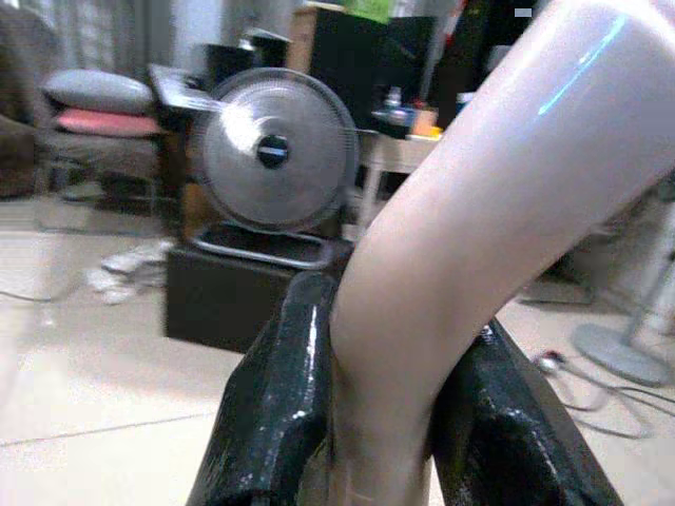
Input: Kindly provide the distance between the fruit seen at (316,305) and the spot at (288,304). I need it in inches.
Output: I can't find the fruit in this picture.
